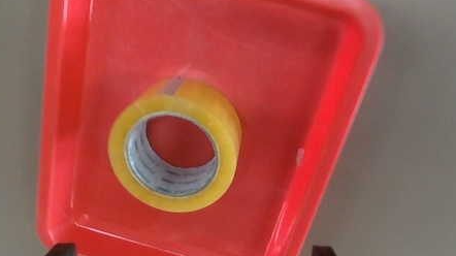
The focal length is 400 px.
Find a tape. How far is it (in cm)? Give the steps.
Location: (172, 188)
Endpoints: (128, 190), (230, 104)
Apparent span = √((230 − 128)² + (190 − 104)²) = 133 px
Real span ≈ 12.0 cm
Distance from the camera = focal length × real span ÷ apparent span = 400 × 12.0 ÷ 133 = 36.1 cm
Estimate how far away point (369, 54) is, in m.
0.312
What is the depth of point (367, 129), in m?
0.363
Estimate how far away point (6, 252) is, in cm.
47.9
